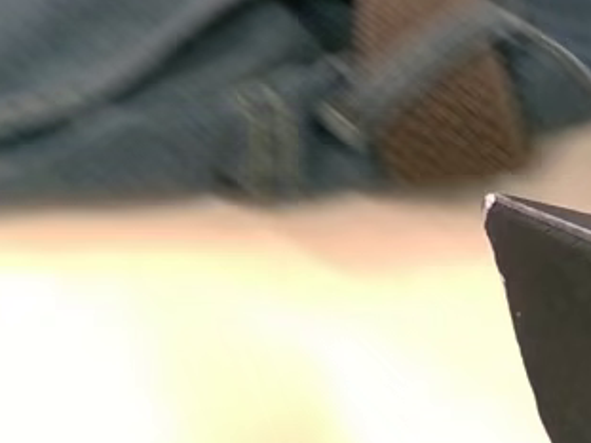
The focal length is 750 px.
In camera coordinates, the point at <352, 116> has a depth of 7.2 inches.
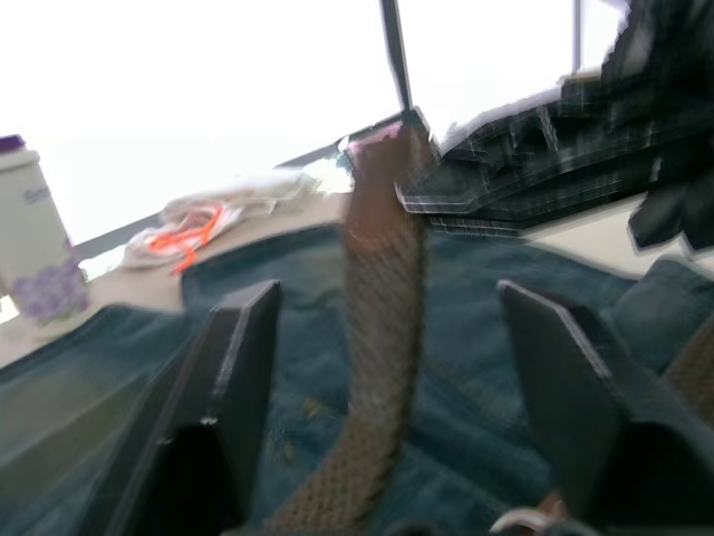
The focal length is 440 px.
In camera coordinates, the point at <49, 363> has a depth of 14.0 inches.
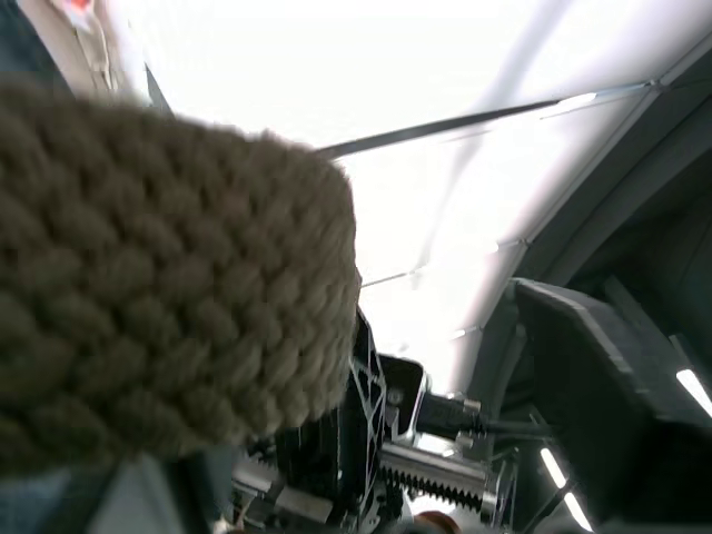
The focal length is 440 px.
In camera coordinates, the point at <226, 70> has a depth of 41.0 inches.
